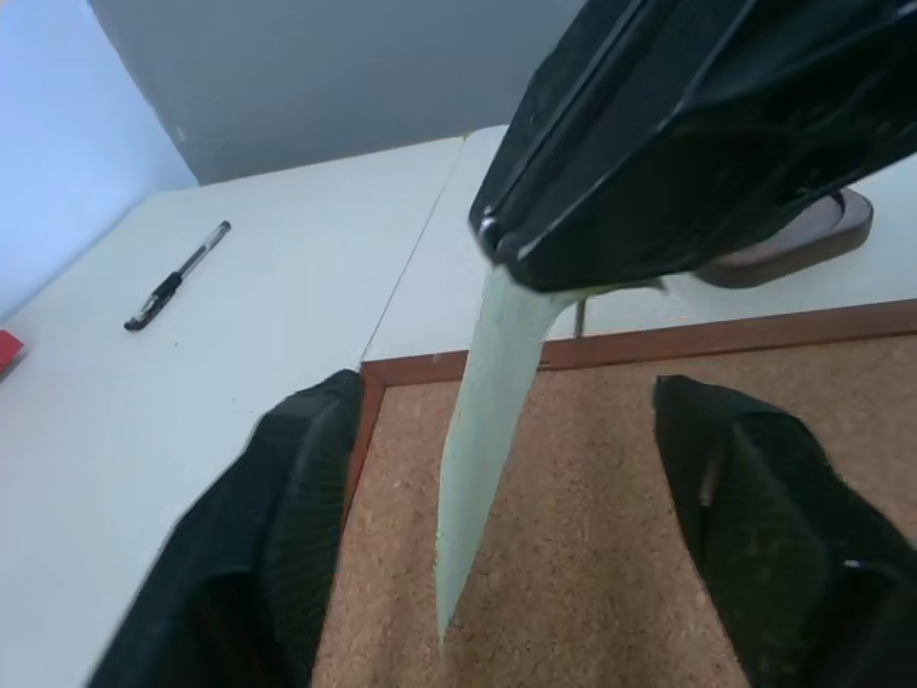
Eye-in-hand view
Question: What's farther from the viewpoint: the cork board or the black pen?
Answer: black pen

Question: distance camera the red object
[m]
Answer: 0.438

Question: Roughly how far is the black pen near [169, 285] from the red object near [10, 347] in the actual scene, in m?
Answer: 0.129

